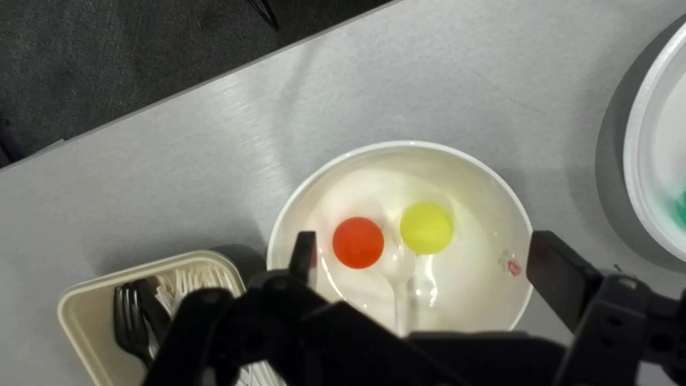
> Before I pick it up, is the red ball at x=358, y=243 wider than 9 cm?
Nope
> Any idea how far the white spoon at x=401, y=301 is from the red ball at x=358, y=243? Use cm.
6.0 cm
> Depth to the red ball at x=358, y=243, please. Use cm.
29.4 cm
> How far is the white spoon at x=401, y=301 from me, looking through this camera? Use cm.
30.8 cm
